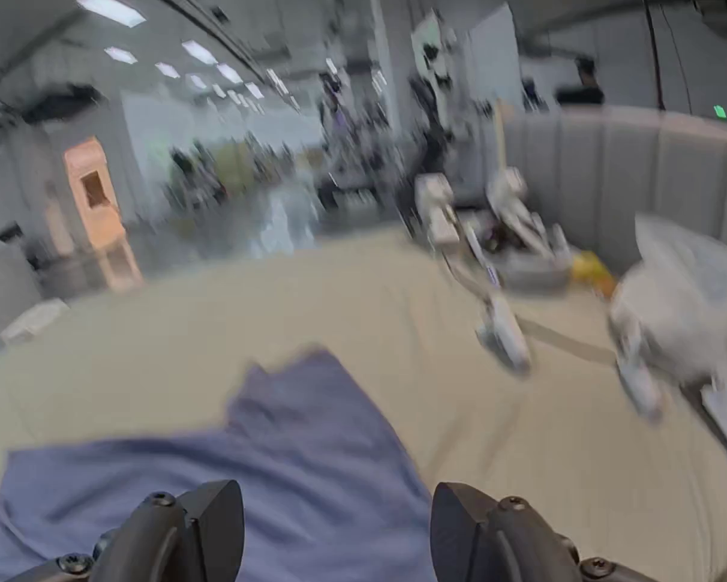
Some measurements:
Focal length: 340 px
> Find the depth of the point at (183,311). [centimetres] Leave out the unit.
79.8
> What's the depth of the point at (390,50) in this frame? [centimetres] Leave out the unit.
492.9
> Can you tell how far the point at (563,410) is from the camera? [centimetres] Leave out the unit.
37.5
> What's the distance to the point at (547,194) from the camera position? [centimetres] Leave out the unit.
86.6
> Please report the distance between the lens and the point at (337,87). [centimetres] Leave out the unit.
365.1
